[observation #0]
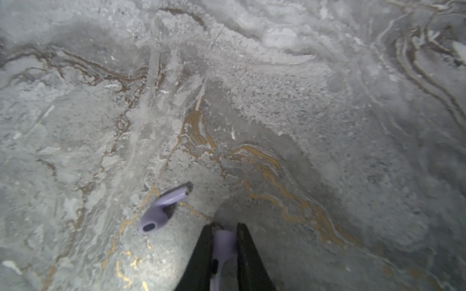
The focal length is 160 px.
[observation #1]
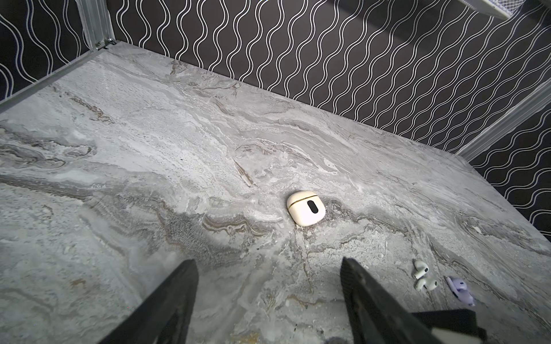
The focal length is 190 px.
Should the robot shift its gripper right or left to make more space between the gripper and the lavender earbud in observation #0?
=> Right.
